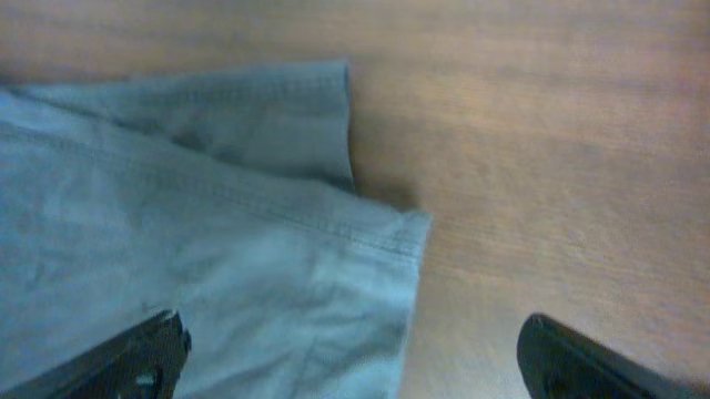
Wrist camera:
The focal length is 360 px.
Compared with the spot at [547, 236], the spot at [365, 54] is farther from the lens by 4.3 centimeters.
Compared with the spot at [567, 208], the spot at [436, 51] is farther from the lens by 3.4 centimeters.
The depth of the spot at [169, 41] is 28.0 centimeters.
